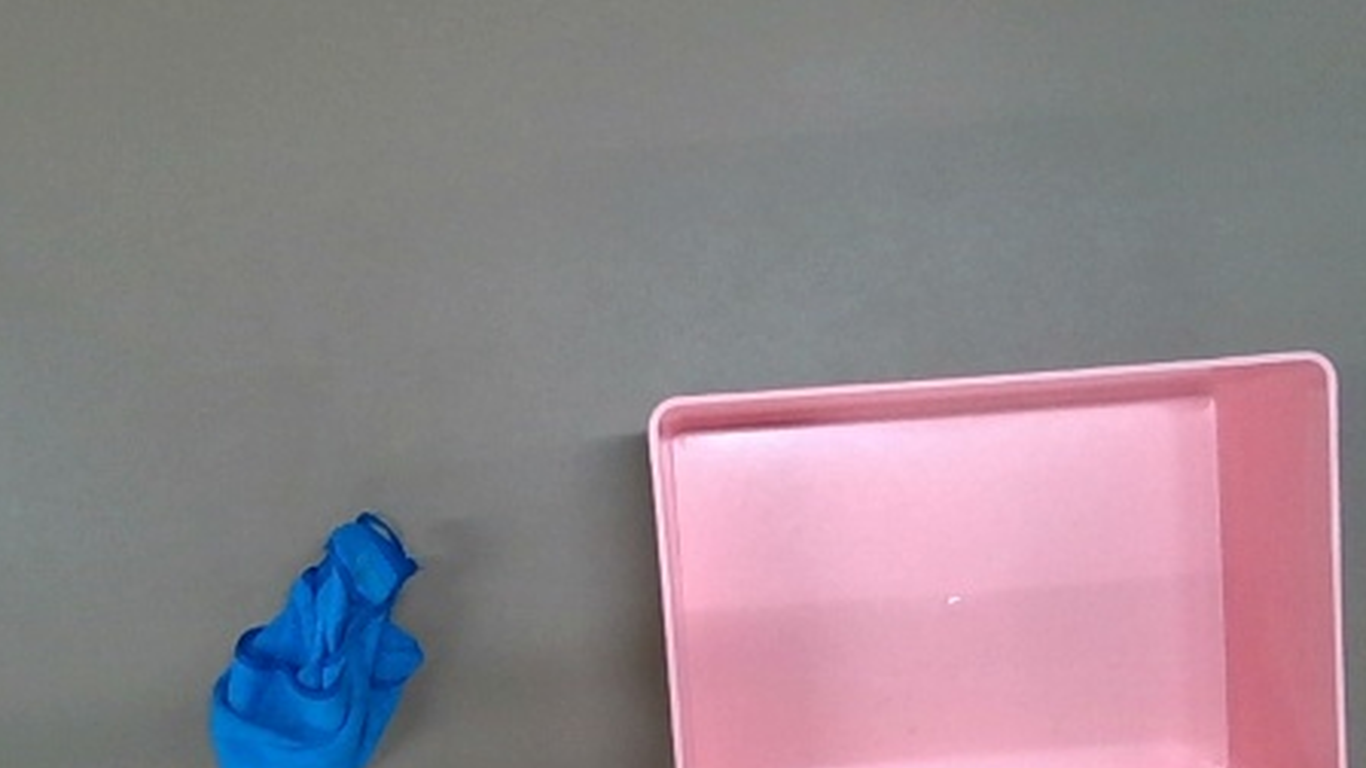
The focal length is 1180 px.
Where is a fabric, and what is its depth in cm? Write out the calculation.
Pixel: (309, 690)
Edge pixels: (257, 627), (396, 702)
Apparent size = sqrt((396 - 257)**2 + (702 - 627)**2) = 158 px
Real size ~ 8.4 cm
Depth = focal length * real size / apparent size = 1180 * 8.4 / 158 = 62.7 cm
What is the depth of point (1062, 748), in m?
0.66
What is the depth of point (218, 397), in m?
0.64
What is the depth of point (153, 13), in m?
0.62
